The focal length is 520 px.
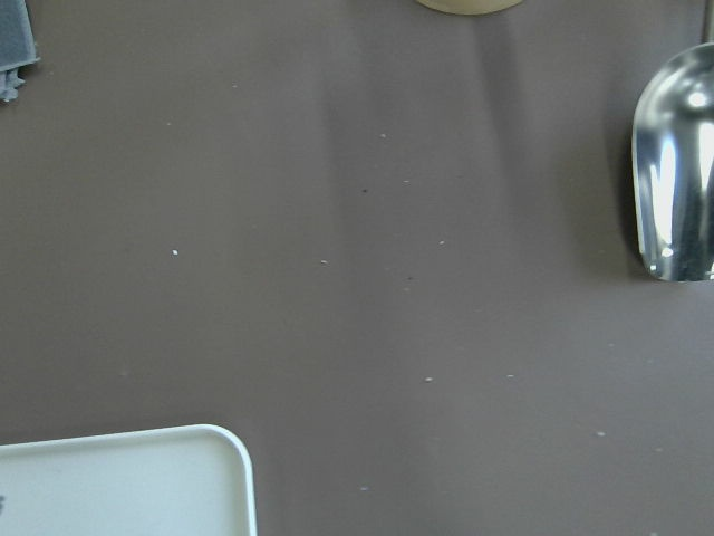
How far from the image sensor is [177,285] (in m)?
0.387

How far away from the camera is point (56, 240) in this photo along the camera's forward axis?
1.319 feet

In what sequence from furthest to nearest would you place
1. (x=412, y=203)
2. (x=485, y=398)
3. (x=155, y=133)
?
(x=155, y=133) → (x=412, y=203) → (x=485, y=398)

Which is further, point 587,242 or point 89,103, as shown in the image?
point 89,103

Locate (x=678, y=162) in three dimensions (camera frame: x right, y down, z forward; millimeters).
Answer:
(211, -68, 339)

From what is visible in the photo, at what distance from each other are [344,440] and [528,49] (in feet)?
1.028

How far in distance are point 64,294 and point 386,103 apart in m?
0.286

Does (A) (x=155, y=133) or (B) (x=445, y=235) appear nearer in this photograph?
(B) (x=445, y=235)

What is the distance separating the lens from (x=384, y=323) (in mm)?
366

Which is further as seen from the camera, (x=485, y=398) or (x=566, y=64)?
(x=566, y=64)

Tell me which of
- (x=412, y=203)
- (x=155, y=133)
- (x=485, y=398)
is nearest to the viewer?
(x=485, y=398)

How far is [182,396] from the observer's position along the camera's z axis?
37.5cm

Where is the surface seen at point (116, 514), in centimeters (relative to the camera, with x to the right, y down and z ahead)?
(-17.2, 17.6, 36.6)

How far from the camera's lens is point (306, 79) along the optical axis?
0.398m

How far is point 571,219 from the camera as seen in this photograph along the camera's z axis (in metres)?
0.362

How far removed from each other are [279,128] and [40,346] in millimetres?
246

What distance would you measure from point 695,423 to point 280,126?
1.165 ft

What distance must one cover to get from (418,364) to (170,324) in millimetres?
185

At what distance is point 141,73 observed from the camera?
1.358ft

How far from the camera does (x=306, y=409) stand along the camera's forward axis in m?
0.364

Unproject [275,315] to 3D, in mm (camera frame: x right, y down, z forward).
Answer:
(-61, 36, 376)

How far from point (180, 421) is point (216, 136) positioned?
0.705 feet

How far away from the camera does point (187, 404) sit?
374 millimetres
